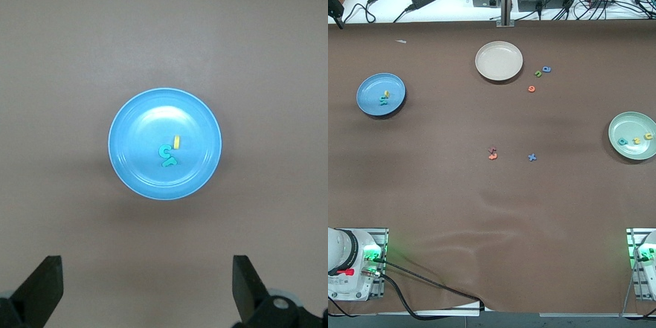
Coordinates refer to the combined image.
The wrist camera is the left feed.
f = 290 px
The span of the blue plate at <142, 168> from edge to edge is 8 inches.
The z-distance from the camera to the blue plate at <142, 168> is 21 inches.
